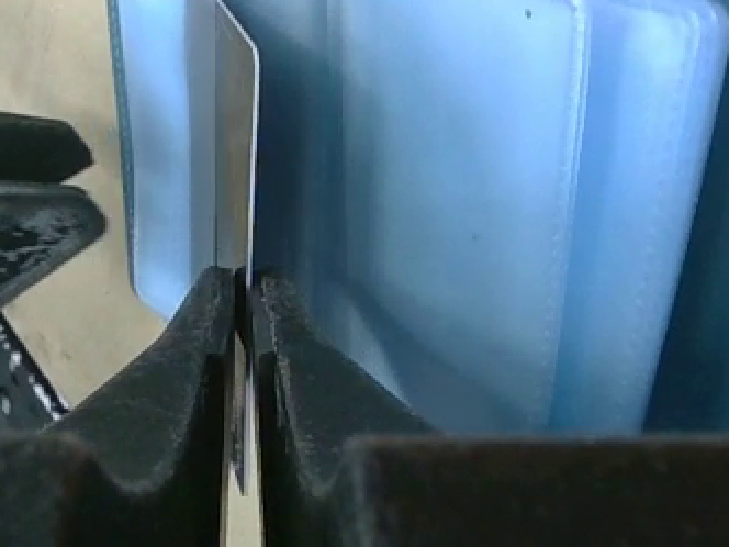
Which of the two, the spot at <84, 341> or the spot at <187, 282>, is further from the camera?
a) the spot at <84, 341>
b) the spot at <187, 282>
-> a) the spot at <84, 341>
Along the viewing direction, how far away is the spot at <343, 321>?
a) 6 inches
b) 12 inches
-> a) 6 inches
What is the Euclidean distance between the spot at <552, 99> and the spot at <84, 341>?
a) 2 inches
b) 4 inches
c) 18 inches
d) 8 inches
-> d) 8 inches
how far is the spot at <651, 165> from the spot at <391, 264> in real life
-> 2 inches
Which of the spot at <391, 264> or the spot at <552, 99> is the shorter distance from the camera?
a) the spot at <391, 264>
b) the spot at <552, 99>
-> b) the spot at <552, 99>
